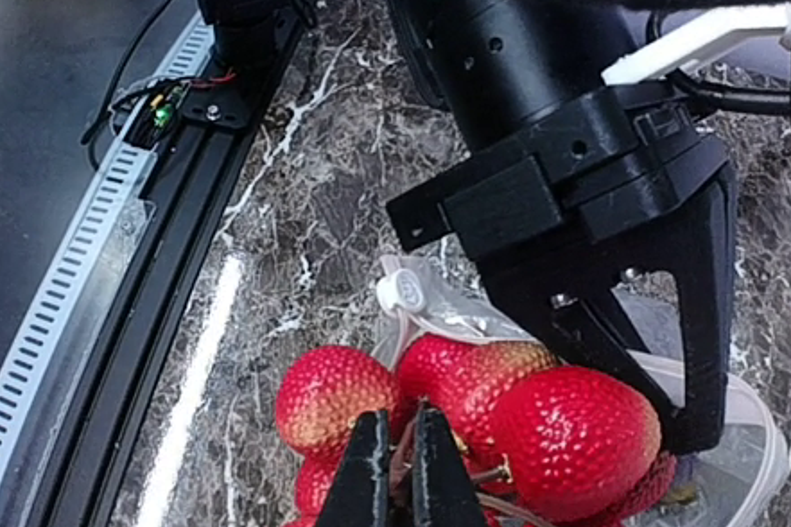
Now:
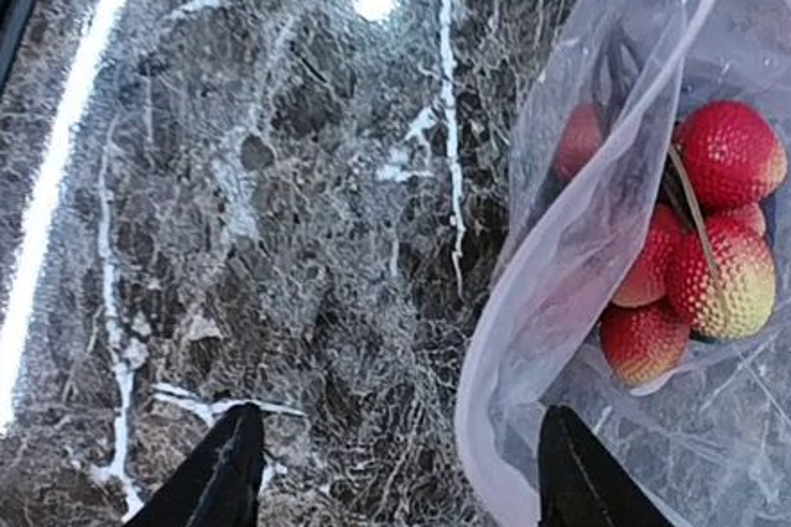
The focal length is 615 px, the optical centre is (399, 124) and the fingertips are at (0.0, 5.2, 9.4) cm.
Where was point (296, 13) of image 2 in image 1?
[349, 329]
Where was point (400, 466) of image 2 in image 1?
out of view
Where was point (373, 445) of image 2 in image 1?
out of view
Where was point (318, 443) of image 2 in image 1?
out of view
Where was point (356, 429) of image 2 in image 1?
out of view
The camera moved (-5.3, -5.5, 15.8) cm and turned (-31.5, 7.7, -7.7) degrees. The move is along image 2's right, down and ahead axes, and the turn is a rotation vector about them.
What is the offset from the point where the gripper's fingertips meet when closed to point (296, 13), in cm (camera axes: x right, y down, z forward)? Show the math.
Match in image 1: (349, 329)
Lens distortion: too large to triangulate
Depth by eye ≈ 29.6 cm
Right of the camera ≈ -5.0 cm
Down from the camera ≈ -5.5 cm
Offset = (right, down, depth) − fingertips = (-5.0, -5.5, 29.6) − (0.0, 5.2, 9.4) = (-5.0, -10.7, 20.2) cm
Between the fingers? no
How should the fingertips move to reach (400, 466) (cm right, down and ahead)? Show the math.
Match in image 1: out of view, so can't triangulate
Depth by eye ≈ 27.5 cm
Right of the camera ≈ 0.1 cm
Down from the camera ≈ 17.1 cm
Offset = (right, down, depth) − fingertips = (0.1, 17.1, 27.5) − (0.0, 5.2, 9.4) = (0.1, 11.9, 18.1) cm
Between the fingers? no
